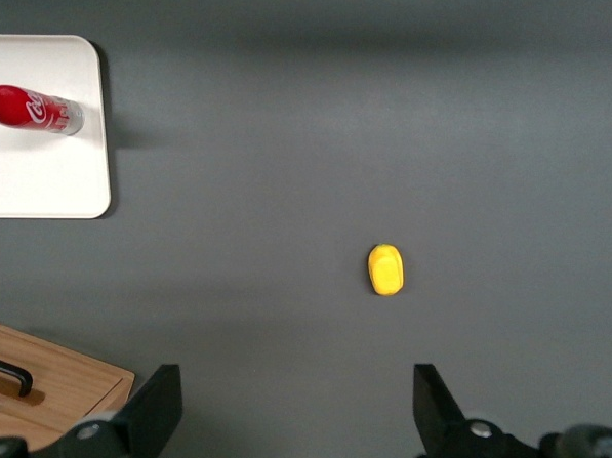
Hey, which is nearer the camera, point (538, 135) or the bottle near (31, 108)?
The bottle near (31, 108).
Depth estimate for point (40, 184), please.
~61.3 centimeters.
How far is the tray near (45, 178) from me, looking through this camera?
~61.1 centimeters.
